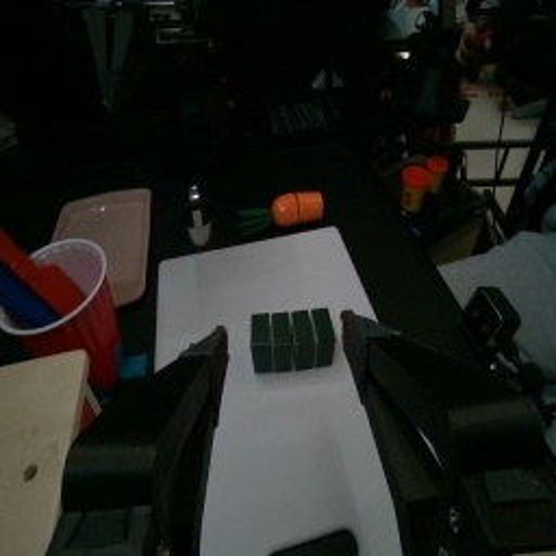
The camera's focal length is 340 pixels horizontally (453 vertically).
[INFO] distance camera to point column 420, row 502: 10 cm
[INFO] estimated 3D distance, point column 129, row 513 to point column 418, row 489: 8 cm
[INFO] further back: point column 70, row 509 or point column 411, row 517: Point column 411, row 517
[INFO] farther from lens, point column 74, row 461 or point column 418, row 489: Point column 418, row 489
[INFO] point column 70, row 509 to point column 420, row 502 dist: 9 cm
